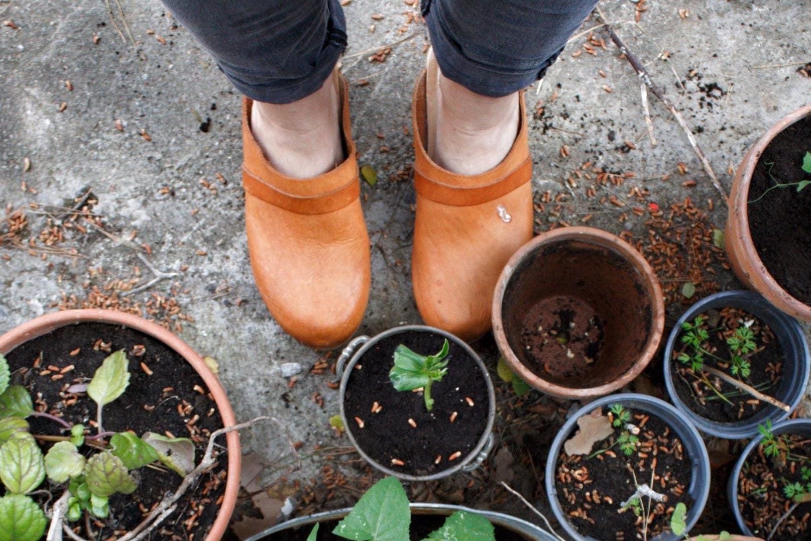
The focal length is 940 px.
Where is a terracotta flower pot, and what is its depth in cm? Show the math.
Location: (593, 303)
Endpoints: (510, 259), (645, 365)
Apparent span = √((645 - 510)² + (365 - 259)²) = 172 px
True span ≈ 14.5 cm
Depth = focal length × true span / apparent span = 940 × 14.5 / 172 = 79.2 cm
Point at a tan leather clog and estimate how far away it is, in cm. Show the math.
Location: (465, 228)
Endpoints: (436, 67), (457, 335)
Apparent span = √((457 - 436)² + (335 - 67)²) = 269 px
True span ≈ 22.5 cm
Depth = focal length × true span / apparent span = 940 × 22.5 / 269 = 78.6 cm
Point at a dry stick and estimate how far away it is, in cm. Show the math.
Location: (664, 101)
Endpoints: (596, 7), (727, 204)
Apparent span = √((727 - 596)² + (204 - 7)²) = 237 px
True span ≈ 22.8 cm
Depth = focal length × true span / apparent span = 940 × 22.8 / 237 = 90.4 cm
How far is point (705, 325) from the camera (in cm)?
82.3
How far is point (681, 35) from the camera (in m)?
0.922
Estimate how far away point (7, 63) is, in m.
0.886
